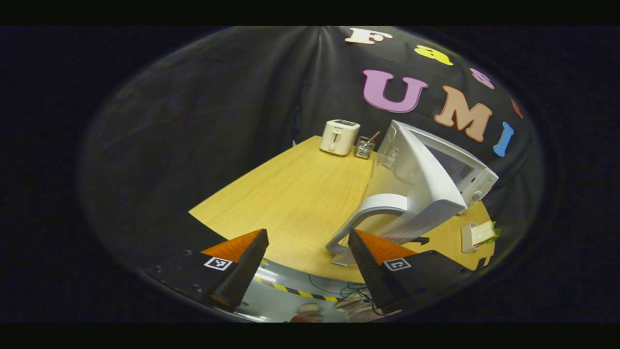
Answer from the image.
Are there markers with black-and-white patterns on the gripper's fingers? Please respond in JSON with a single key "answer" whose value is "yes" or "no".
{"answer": "yes"}
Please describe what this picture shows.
A fisheye view shows a two-fingered gripper in front of a wooden table holding a white microwave with its door open, a cream toaster and a small container, with colourful letters on a dark curtain behind.
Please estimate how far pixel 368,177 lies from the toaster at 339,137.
21.1 centimetres
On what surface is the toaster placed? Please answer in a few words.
A light wooden table.
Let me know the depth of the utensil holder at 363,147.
66.2 centimetres
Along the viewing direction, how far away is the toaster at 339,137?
58.6 centimetres
